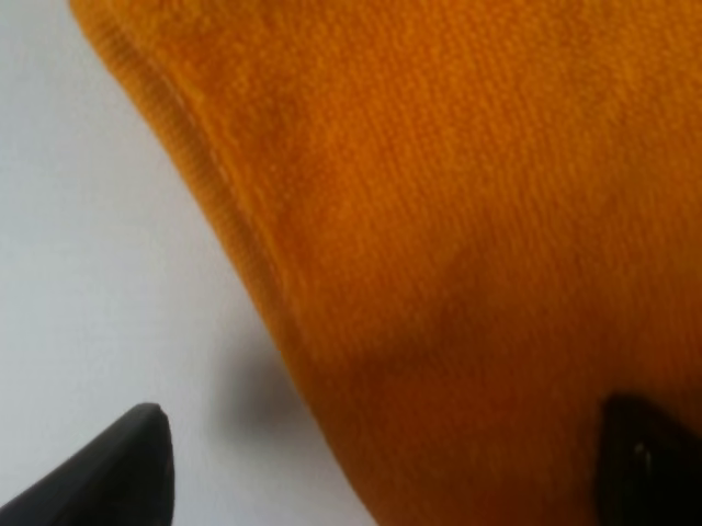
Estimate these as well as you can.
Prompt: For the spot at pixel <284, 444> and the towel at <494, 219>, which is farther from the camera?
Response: the spot at pixel <284, 444>

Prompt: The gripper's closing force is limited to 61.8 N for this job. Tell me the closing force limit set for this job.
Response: The closing force limit is 61.8 N.

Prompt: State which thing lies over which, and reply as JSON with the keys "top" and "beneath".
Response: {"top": "orange fabric", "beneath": "pale surface"}

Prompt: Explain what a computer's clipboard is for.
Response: A clipboard temporarily holds copied or cut data so it can be pasted somewhere else.

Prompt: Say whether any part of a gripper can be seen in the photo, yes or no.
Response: Yes, dark gripper fingers can be seen at the bottom corners.

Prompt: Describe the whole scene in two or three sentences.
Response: A piece of orange, textured fabric with a stitched edge lies across a pale, smooth surface. Two dark gripper fingers show at the lower corners, and the view is a slightly blurry close-up.

